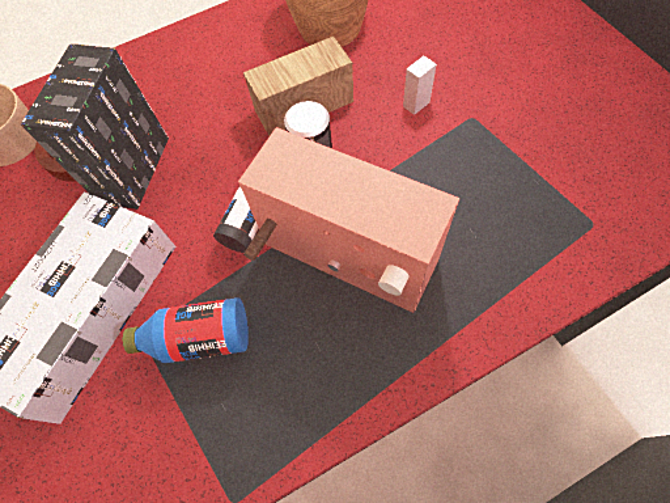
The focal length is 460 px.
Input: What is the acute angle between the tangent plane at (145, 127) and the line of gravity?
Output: 0°
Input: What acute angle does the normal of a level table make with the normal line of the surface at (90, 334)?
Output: 90°
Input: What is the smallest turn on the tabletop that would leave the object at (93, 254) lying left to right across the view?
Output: 65°
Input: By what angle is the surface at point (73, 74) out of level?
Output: 0°
